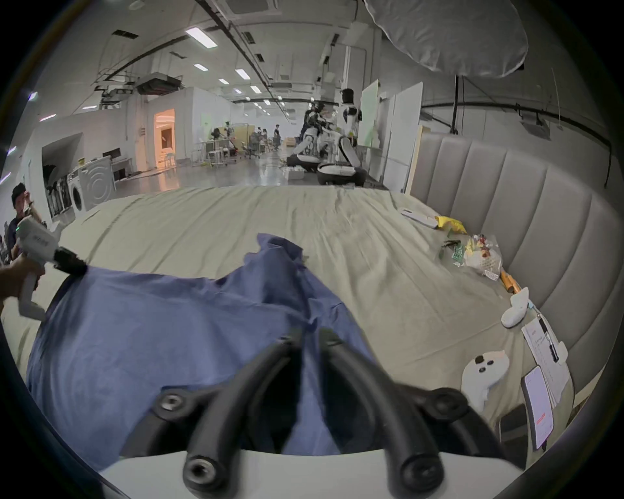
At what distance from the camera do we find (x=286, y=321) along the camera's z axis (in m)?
0.186

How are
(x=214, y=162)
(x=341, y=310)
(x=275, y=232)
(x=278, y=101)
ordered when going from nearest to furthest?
(x=341, y=310), (x=275, y=232), (x=214, y=162), (x=278, y=101)

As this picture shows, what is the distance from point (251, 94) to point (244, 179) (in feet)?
15.219

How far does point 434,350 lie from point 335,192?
64.9 cm

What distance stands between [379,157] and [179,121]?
252.38 inches

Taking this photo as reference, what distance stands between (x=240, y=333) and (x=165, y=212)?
54.4cm

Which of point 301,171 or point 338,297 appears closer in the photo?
point 338,297

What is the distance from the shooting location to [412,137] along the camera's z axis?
184.1cm

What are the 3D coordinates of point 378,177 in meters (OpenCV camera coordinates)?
(1.242, -1.370, 3.164)

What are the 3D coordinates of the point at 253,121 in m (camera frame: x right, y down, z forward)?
(-2.050, -4.505, 5.275)

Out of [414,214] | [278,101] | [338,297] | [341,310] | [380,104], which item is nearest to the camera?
[341,310]

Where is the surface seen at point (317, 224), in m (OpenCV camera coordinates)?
(0.013, -0.061, 0.450)

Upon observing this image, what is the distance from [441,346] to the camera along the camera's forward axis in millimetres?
187

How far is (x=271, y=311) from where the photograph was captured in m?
0.204

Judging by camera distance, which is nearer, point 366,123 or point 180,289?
point 180,289

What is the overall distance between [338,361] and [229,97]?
7.769 meters

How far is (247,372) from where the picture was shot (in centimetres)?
6.1

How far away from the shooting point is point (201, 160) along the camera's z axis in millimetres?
4850

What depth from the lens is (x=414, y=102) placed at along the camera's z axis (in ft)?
5.377

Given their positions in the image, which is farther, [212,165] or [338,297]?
[212,165]

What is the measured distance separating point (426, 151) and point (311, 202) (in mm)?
595

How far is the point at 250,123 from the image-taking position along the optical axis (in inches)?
204.17

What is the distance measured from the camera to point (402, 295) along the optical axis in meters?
0.267
